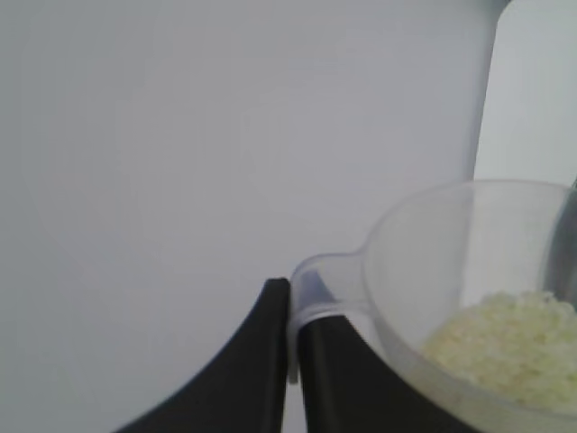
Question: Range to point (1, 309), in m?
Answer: 0.480m

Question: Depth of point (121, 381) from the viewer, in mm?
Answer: 499mm

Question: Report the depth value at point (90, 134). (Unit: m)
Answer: 0.481m

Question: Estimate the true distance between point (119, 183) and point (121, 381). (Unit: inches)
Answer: 8.3in

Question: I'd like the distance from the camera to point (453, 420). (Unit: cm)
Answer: 6.2cm

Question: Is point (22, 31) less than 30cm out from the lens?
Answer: No

